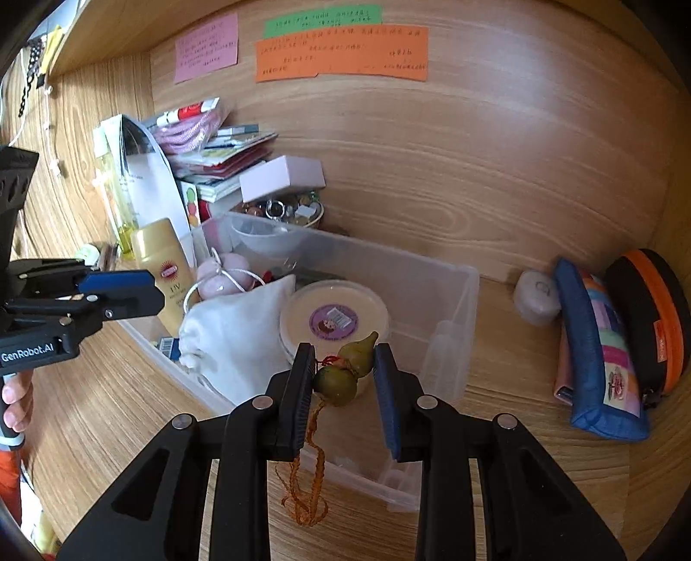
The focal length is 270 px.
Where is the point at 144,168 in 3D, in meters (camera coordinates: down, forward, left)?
(-0.149, 0.242, 0.248)

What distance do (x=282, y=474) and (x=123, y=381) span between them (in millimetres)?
172

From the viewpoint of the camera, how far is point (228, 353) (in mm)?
145

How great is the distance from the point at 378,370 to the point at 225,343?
0.314 feet

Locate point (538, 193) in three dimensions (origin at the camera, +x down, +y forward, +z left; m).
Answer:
(-0.097, 0.209, -0.205)

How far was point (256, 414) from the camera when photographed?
7.0 centimetres

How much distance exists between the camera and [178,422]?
0.062 meters

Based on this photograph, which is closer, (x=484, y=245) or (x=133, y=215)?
(x=484, y=245)

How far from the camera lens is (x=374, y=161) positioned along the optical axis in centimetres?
27.0

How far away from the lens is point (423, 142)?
23.6 cm

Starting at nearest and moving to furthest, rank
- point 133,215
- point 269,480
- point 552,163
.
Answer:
1. point 269,480
2. point 552,163
3. point 133,215

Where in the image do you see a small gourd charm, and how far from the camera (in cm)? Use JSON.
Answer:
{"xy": [340, 373], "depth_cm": 10.5}

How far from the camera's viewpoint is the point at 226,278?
22.1 cm

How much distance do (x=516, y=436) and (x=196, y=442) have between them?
0.093m

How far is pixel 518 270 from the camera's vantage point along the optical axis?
0.881 feet

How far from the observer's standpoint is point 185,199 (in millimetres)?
256

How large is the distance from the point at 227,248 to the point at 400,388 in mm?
256

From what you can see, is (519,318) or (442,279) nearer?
(442,279)
